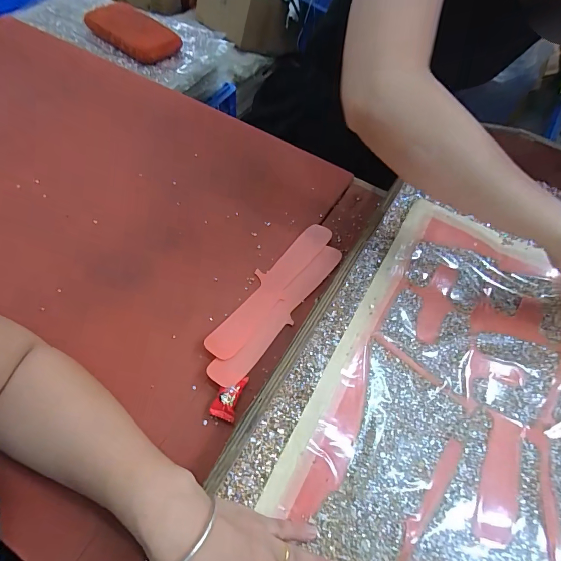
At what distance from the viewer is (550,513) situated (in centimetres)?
33.3

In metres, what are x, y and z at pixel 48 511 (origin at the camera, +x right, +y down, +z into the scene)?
(-0.209, 0.209, 0.308)

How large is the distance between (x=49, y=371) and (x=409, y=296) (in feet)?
1.279

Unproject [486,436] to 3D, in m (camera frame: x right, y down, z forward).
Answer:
(0.209, 0.159, 0.364)

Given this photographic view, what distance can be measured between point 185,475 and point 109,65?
0.741 meters

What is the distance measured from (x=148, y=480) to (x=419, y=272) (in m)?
0.375

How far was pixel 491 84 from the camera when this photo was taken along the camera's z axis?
4.919 feet

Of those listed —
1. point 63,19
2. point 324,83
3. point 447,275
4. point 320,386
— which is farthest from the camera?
point 63,19

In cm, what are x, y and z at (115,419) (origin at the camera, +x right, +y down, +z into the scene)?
(-13.6, 11.5, 28.6)

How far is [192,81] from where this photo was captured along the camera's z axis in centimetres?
94.5

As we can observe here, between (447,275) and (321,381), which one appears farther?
(447,275)

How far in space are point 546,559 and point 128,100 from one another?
837 millimetres

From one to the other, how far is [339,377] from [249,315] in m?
0.127

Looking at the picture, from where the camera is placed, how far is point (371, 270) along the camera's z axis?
450 mm

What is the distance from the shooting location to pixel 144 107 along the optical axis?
640 millimetres

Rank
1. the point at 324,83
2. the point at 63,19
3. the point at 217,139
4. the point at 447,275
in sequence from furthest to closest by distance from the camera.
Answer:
the point at 63,19 → the point at 324,83 → the point at 217,139 → the point at 447,275

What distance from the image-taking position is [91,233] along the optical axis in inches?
18.68

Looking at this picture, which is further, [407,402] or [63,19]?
[63,19]

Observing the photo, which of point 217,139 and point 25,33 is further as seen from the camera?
point 25,33

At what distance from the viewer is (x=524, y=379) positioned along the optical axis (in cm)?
40.1

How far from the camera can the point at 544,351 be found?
422mm

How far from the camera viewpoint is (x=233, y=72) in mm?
1687

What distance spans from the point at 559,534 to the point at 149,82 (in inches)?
33.12
